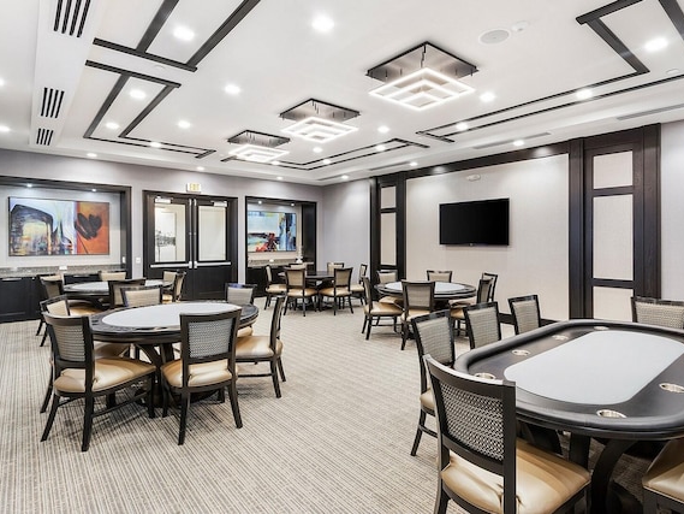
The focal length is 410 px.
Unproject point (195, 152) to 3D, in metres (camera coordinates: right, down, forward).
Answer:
(-2.88, -2.06, 8.16)

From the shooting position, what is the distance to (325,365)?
4922 mm

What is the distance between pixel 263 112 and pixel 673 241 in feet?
19.5

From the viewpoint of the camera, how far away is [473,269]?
8.08m

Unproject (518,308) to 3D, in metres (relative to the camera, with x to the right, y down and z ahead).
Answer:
(1.61, 0.47, 3.69)

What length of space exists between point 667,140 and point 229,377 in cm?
640

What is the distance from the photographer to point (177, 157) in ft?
27.5

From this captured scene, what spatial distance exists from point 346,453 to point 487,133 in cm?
564

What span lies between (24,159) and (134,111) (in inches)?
135

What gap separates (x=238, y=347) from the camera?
149 inches

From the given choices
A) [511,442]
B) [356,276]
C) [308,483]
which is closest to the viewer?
[511,442]

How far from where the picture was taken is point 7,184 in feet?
25.4

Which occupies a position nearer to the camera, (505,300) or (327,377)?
(327,377)

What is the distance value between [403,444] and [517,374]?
1.26 m

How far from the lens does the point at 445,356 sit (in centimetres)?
285

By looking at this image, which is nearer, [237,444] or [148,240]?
[237,444]

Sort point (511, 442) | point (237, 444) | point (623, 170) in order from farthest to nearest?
point (623, 170)
point (237, 444)
point (511, 442)

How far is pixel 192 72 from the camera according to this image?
171 inches

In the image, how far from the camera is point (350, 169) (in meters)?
9.67

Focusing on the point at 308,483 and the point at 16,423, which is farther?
the point at 16,423

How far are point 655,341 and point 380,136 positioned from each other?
531cm

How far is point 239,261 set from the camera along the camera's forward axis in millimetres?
10280

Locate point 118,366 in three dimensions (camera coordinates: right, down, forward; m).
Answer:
(-1.75, 0.86, 3.26)
